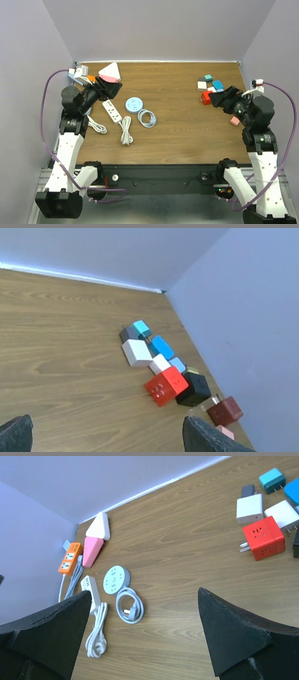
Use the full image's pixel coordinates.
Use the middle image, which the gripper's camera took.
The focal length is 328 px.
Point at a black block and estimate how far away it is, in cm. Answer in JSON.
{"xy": [194, 388], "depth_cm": 72.5}
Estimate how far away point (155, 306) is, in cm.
93.8
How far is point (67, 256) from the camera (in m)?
0.718
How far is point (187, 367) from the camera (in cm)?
84.0
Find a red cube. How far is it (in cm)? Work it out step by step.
Position in the image: (166, 386)
Endpoints: (152, 396), (181, 374)
Size in pixels = sqrt((181 - 152)^2 + (396 - 374)^2) = 36 px
True size: about 8.0 cm
Distance = focal length * true size / size in pixels = 328 * 8.0 / 36 = 72.9 cm
